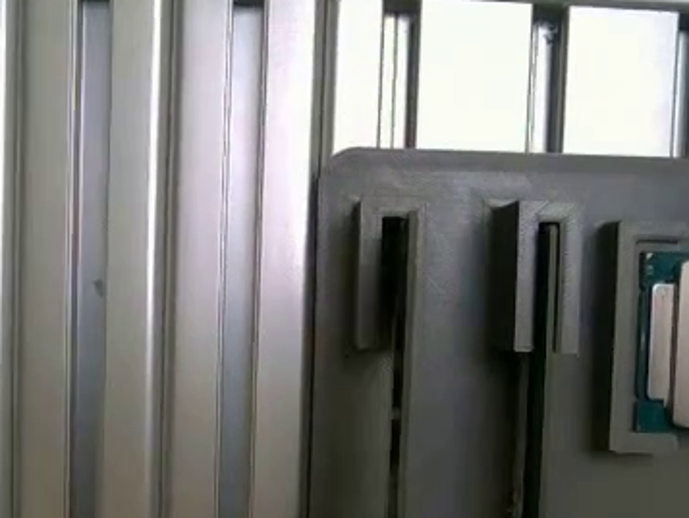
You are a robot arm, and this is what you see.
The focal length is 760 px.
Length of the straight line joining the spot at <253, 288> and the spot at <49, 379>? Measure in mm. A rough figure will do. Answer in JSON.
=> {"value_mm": 59}
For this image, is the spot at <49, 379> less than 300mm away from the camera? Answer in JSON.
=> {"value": true}
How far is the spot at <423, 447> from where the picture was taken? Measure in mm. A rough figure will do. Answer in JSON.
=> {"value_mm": 196}
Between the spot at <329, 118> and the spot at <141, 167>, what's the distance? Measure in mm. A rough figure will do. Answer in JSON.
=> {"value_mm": 51}
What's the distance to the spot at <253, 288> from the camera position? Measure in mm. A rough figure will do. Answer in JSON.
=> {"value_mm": 203}
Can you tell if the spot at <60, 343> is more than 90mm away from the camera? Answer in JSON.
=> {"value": true}
